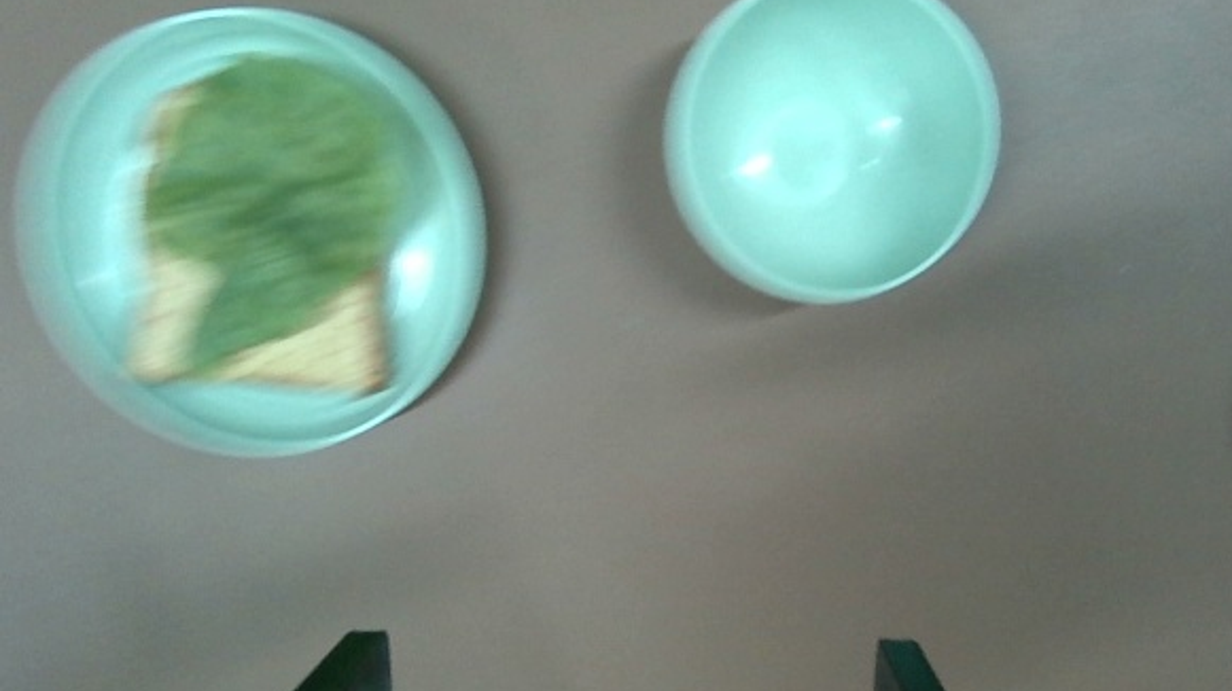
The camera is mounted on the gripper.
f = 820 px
**check: width of the blue plate at pixel (x=88, y=157) < 10 cm?**
No.

**Estimate the camera's range to the blue plate at pixel (x=88, y=157).**
~37.6 cm.

